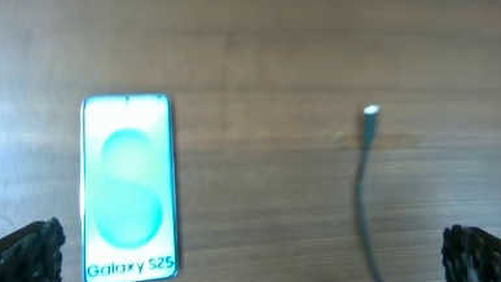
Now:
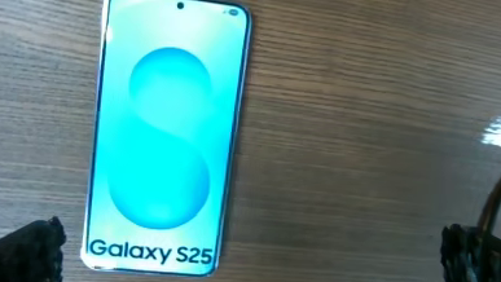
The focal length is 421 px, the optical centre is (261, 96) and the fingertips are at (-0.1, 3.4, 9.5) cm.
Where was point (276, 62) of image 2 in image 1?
[191, 127]
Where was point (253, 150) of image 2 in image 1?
[188, 185]
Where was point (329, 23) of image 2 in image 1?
[218, 98]
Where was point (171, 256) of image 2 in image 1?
[145, 267]
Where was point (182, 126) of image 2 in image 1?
[138, 176]
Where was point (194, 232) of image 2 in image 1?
[158, 245]
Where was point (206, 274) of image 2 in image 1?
[172, 276]
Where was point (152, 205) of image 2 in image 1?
[126, 232]
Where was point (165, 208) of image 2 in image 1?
[135, 233]
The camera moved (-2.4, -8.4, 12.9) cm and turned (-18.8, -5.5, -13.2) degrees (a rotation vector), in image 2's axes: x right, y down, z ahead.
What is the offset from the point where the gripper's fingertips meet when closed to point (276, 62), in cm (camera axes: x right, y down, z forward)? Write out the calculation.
Match in image 1: (191, 127)
Lens distortion: small
With the camera's turn undone = (191, 127) rotated by (18.8, 5.5, 13.2) degrees = (241, -25)
Parallax in y = -25 - 62 = -87 px
Pixels from centre = -25 - 96 = -121 px
Depth = (focal length * move down - pixels from centre * move ahead) / parallax = (421 * (-8.4) - (-121) * 12.9) / (-87) = (-3536.4 - (-1560.9)) / (-87) = -1975.5 / (-87) = 22.7 cm
Right of the camera = (x - centre x) * depth / focal length = (276 - 261) * 22.7 / 421 = 0.8 cm
Down from the camera = (y - centre y) * depth / focal length = (62 - 96) * 22.7 / 421 = -1.8 cm
From the fingertips = (right, down, depth) - fingertips = (0.8, -1.8, 22.7) - (-0.1, 3.4, 9.5) = (0.9, -5.2, 13.2) cm
Between the fingers? no
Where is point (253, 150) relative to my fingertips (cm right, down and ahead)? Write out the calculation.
Match in image 1: (188, 185)
Lens distortion: small
With the camera's turn undone = (188, 185) rotated by (18.8, 5.5, 13.2) degrees = (227, 32)
Parallax in y = 32 - 150 = -118 px
Pixels from centre = 32 - 96 = -64 px
Depth = (focal length * move down - pixels from centre * move ahead) / parallax = (421 * (-8.4) - (-64) * 12.9) / (-118) = (-3536.4 - (-825.6)) / (-118) = -2710.8 / (-118) = 23.0 cm
Right of the camera = (x - centre x) * depth / focal length = (253 - 261) * 23.0 / 421 = -0.4 cm
Down from the camera = (y - centre y) * depth / focal length = (150 - 96) * 23.0 / 421 = 3.0 cm
From the fingertips = (right, down, depth) - fingertips = (-0.4, 3.0, 23.0) - (-0.1, 3.4, 9.5) = (-0.3, -0.4, 13.5) cm
Between the fingers? no
